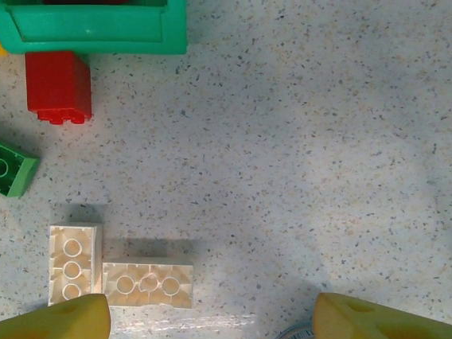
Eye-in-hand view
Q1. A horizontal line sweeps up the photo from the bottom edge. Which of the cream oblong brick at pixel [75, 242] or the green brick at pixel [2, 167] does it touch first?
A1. The cream oblong brick.

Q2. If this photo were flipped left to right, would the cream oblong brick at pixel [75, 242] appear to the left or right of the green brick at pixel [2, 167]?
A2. Left.

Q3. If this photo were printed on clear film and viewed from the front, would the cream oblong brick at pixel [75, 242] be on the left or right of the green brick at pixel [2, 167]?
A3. Right.

